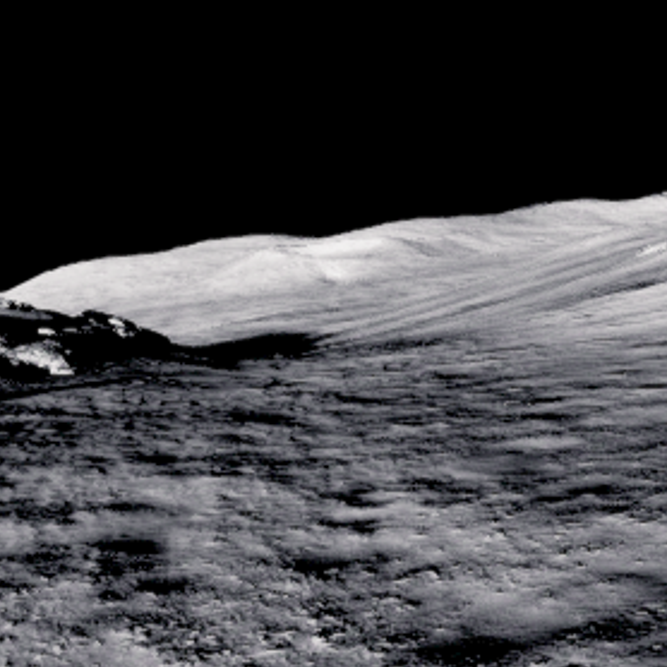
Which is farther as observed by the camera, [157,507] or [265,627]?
[157,507]

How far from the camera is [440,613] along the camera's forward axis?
6.14m

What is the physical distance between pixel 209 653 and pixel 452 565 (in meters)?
2.05

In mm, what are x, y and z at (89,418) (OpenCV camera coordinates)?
(-4921, 1531, 17368)

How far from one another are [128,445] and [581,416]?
7334 mm

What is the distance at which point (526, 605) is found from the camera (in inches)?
234

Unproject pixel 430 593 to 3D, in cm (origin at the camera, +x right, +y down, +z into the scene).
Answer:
(80, 192, 649)

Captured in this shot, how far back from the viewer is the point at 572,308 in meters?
29.4

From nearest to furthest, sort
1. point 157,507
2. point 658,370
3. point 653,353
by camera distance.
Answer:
1. point 157,507
2. point 658,370
3. point 653,353

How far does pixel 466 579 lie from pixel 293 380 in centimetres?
1607

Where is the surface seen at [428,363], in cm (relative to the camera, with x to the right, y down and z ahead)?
(265, 65, 2122)

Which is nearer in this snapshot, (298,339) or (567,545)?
(567,545)

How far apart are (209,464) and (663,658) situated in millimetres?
7866

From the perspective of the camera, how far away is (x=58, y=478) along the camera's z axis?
38.6ft

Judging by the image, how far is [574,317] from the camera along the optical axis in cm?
2630

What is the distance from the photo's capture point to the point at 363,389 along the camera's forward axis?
17598 millimetres

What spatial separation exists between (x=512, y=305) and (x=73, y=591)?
37.0 m

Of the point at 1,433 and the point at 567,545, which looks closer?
the point at 567,545

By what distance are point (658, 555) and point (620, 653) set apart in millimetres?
1587

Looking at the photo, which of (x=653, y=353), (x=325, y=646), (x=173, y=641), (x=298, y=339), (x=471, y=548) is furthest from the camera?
(x=298, y=339)

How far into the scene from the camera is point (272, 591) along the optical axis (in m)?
6.99

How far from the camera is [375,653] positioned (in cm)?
569

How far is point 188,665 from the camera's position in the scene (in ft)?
19.5
